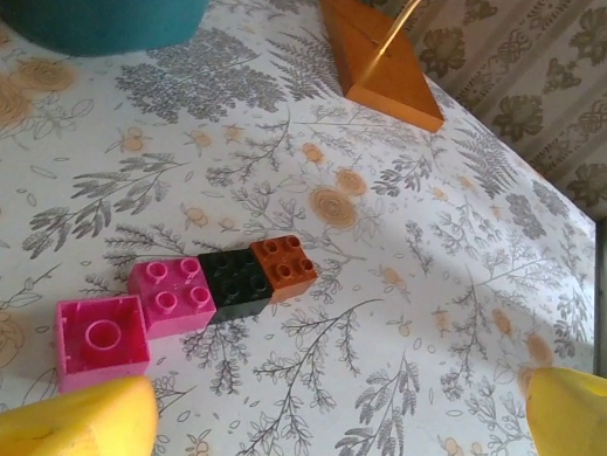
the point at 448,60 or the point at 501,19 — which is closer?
the point at 501,19

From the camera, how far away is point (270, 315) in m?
0.257

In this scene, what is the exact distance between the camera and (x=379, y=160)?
410 millimetres

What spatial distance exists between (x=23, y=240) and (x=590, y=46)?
60.9 cm

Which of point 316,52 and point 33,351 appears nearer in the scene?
point 33,351

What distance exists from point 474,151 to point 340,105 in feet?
0.605

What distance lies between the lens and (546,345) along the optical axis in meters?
0.358

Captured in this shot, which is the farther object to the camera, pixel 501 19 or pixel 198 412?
pixel 501 19

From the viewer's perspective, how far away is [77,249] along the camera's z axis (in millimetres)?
229

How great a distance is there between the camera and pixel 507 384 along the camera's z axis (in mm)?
310

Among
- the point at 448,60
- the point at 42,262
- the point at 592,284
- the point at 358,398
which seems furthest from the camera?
the point at 448,60

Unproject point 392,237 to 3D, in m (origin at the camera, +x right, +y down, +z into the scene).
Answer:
(0.069, 0.008, 0.350)

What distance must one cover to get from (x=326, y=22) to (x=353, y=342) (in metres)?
0.406

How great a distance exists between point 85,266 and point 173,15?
0.640 feet

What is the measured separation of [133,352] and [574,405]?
0.164m

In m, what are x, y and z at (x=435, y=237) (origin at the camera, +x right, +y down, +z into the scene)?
(0.112, 0.008, 0.378)

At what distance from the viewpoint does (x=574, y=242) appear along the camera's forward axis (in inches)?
19.78

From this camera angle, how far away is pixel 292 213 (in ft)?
1.035

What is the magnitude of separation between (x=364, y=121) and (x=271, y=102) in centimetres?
10.2

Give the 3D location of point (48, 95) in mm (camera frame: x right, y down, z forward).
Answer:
(-151, -79, 279)

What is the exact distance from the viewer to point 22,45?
0.965 ft

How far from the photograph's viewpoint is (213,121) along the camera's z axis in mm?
336

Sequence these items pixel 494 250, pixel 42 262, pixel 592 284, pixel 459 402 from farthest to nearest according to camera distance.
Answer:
pixel 592 284 → pixel 494 250 → pixel 459 402 → pixel 42 262
